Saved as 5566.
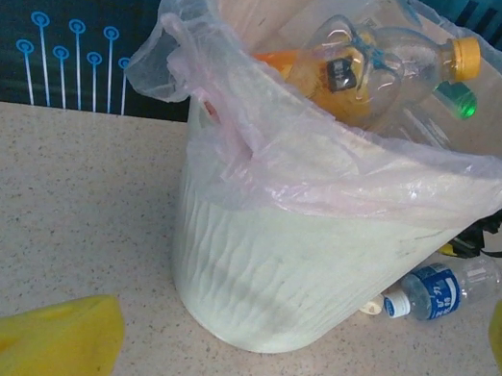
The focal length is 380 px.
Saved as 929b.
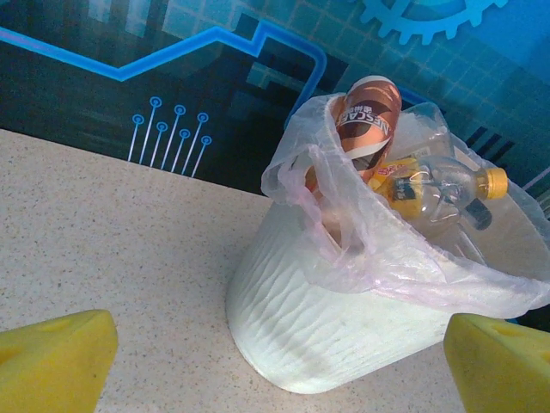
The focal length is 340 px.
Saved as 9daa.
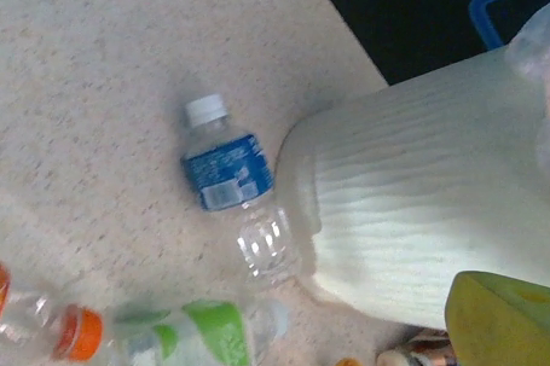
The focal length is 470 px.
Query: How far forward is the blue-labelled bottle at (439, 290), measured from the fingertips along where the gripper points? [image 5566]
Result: 283 millimeters
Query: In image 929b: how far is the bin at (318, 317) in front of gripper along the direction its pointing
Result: 166 millimeters
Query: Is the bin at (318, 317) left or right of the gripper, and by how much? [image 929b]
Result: 37 millimeters to the right
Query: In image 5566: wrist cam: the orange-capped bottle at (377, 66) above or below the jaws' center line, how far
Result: 25 millimeters up
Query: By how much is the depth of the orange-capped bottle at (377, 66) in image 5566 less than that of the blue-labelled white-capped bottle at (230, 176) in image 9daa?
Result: 110 millimeters
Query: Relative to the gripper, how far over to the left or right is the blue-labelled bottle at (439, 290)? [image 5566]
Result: 166 millimeters to the right
